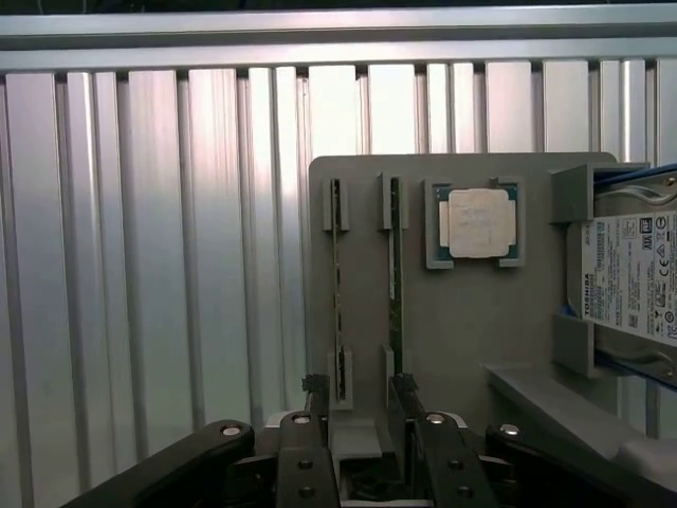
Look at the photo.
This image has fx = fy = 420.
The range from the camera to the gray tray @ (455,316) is 276 millimetres.
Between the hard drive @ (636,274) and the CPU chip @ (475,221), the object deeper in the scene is the CPU chip.
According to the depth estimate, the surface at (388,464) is 244 millimetres from the camera.
